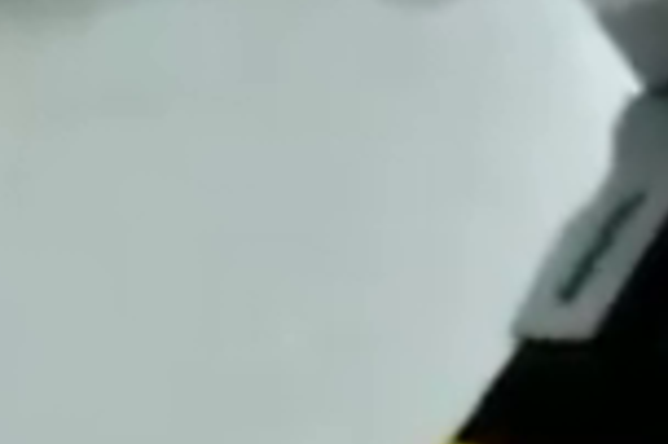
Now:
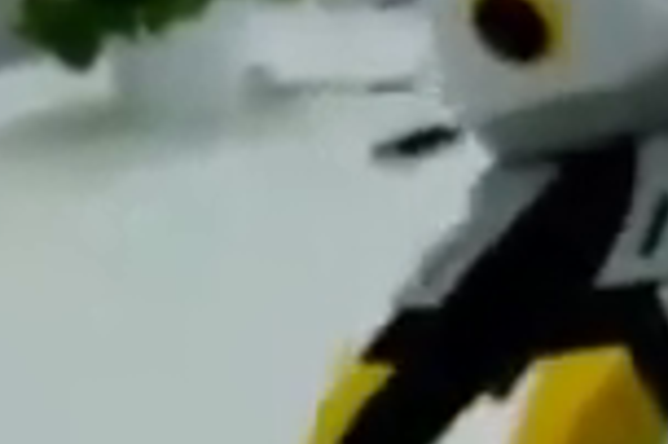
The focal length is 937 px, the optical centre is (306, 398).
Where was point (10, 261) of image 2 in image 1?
out of view
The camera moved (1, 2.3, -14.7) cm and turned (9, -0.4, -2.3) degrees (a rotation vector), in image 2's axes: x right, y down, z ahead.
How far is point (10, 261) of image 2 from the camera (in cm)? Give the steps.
Match in image 1: out of view, so can't triangulate
Depth ≈ 56.7 cm
